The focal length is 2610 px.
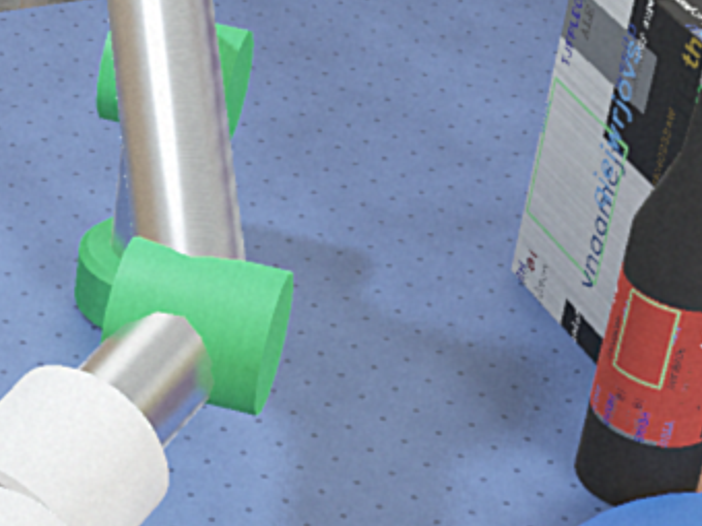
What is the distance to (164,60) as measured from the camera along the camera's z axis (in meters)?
1.05

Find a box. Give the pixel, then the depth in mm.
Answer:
(639, 128), 1279 mm

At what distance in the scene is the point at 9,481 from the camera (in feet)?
2.99

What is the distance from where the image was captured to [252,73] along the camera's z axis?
5.119 ft

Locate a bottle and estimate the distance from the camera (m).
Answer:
(682, 296), 1.176 m

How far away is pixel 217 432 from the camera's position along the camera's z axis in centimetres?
124.8

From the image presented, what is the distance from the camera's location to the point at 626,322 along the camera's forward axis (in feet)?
3.94
